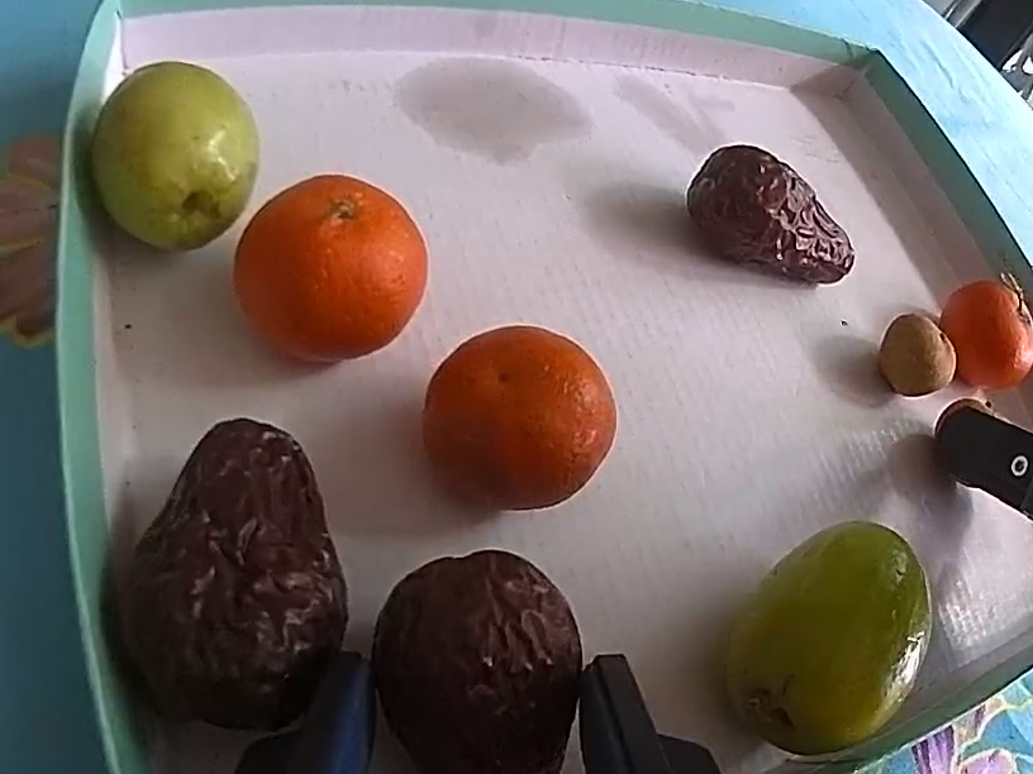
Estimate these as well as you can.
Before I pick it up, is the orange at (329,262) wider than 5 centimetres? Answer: no
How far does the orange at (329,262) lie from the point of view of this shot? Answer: 13.8 centimetres
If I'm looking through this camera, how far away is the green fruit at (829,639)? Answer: 12.9 centimetres
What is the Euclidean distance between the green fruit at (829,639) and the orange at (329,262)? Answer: 11.5 centimetres
